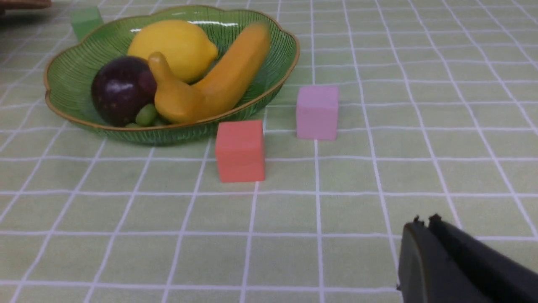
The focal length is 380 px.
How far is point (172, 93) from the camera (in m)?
0.316
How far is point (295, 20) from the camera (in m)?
0.545
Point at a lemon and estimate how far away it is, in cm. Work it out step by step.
Pixel: (172, 37)
Edges: (140, 29), (211, 63)
Size in pixels = √((211 - 140)² + (63 - 29)²) = 79 px
True size ≈ 8.1 cm
Distance = focal length × true size / size in pixels = 380 × 8.1 / 79 = 39.0 cm
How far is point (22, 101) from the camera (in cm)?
43.1
